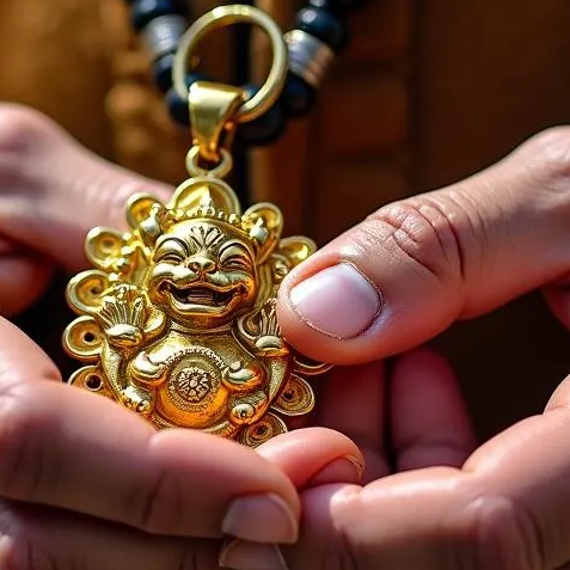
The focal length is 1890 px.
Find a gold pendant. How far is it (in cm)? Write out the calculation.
Location: (196, 281)
Endpoints: (181, 423), (228, 5)
Apparent size = sqrt((228 - 181)**2 + (423 - 5)**2) = 421 px
Real size ~ 7.1 cm
Depth = focal length * real size / apparent size = 1890 * 7.1 / 421 = 31.9 cm
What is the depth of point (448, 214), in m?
0.294
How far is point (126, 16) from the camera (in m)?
0.345
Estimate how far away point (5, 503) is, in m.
0.288
